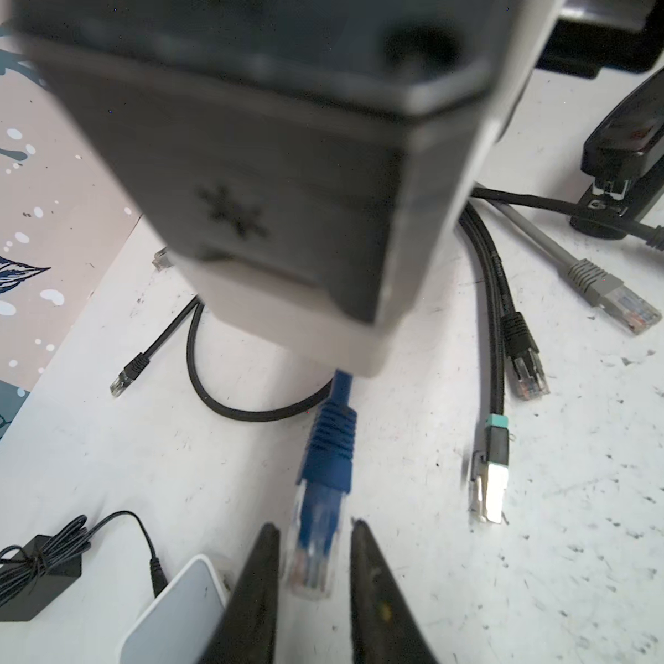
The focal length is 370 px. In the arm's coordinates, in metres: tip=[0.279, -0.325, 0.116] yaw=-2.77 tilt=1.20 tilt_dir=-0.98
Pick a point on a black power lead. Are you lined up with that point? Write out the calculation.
Black power lead: pixel (31, 579)
Where the gripper would land if it went straight down: (307, 539)
Offset right in the picture ≈ -0.218 m
Offset up in the picture ≈ 0.011 m (as if seen from straight overhead; perspective puts the point's pixel below the landing spot)
Picture right, in the arm's axes = (cos(yaw), sin(yaw)) = (cos(-2.77), sin(-2.77)) = (-0.932, -0.363)
Picture up, in the arm's axes = (-sin(yaw), cos(yaw)) = (0.363, -0.932)
Move = offset right × picture right + offset up × picture up = -0.218 × (-0.932, -0.363) + 0.011 × (0.363, -0.932) = (0.207, 0.069) m
Target = tip + move = (0.279, -0.325) + (0.207, 0.069) = (0.486, -0.256) m
Length of the move = √(0.207² + 0.069²) = 0.218 m
Lined up (within 0.02 m)? 0.218 ≥ 0.02, so no
